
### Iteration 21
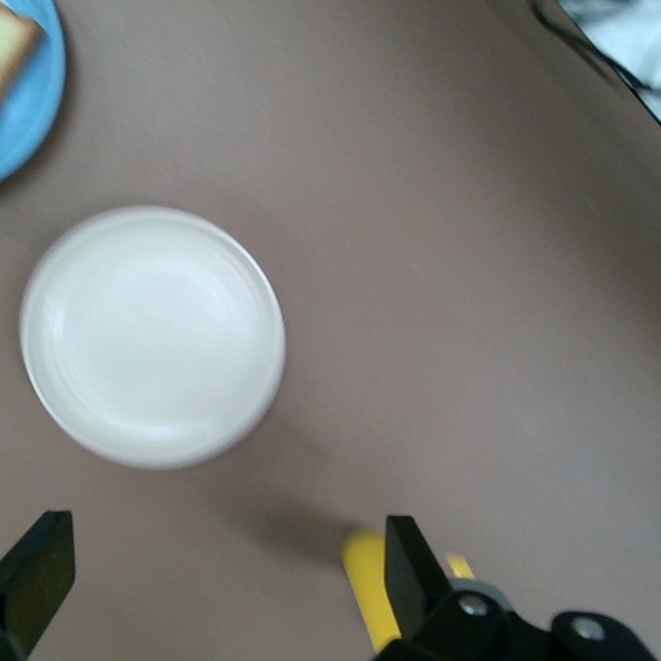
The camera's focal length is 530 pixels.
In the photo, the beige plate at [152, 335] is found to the left of the gripper.
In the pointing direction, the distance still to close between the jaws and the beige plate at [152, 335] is 10.6 inches.

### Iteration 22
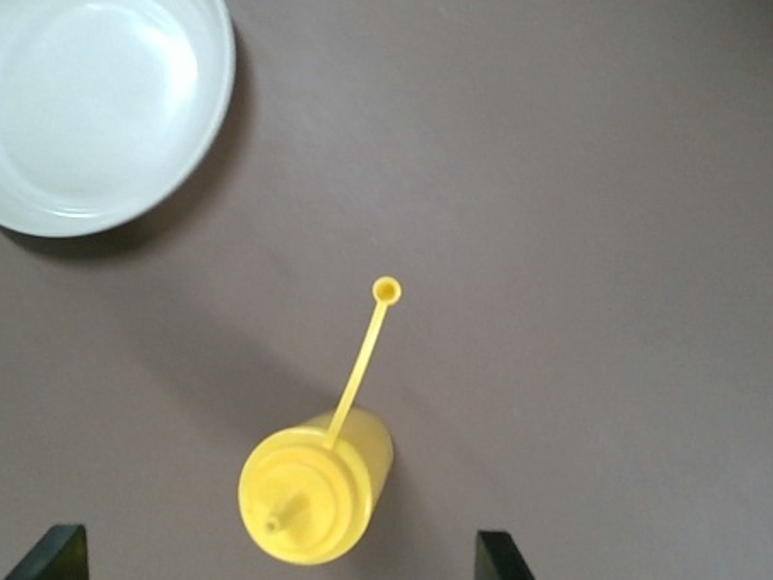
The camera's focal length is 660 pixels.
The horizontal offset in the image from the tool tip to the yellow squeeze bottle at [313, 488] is 0.2 inches right.
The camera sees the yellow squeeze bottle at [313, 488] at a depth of 8.5 inches.
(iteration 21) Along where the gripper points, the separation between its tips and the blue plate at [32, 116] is 10.0 inches.

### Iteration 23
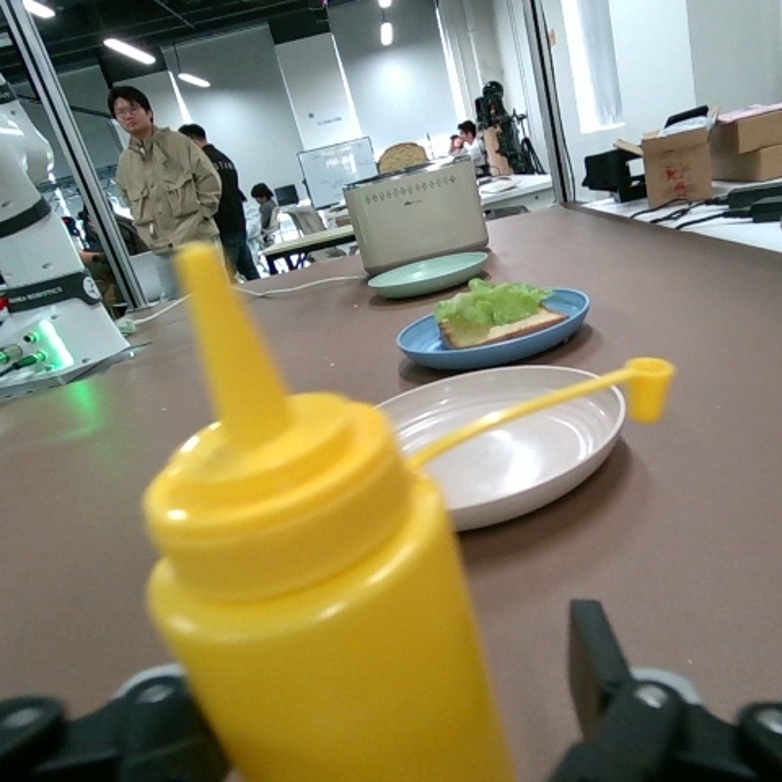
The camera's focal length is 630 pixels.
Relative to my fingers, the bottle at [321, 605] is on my left.
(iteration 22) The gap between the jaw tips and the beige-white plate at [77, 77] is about 14.1 inches.
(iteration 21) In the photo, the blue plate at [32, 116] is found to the left of the gripper.

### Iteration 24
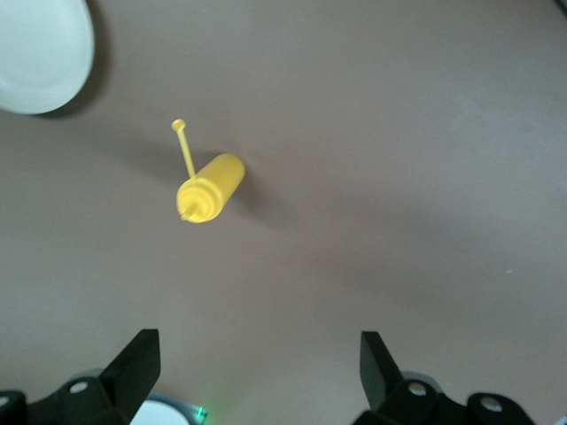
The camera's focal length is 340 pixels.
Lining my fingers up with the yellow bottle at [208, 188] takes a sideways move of 2.6 inches left.
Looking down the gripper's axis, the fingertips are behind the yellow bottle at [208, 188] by 7.6 inches.

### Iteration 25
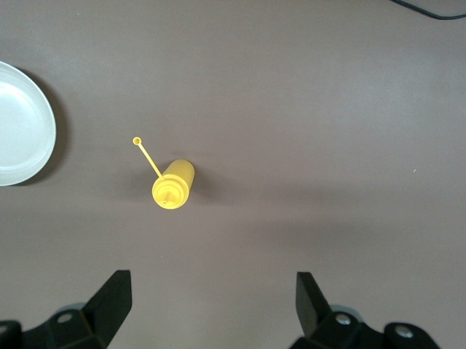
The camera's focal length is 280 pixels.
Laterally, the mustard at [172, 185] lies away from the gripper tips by 2.6 inches left.
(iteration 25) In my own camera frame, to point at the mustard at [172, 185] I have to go up.
